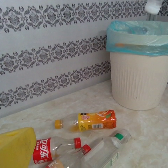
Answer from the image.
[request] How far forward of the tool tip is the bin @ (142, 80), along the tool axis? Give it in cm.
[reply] Roughly 35.5 centimeters.
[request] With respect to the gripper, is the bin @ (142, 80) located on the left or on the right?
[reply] Right.
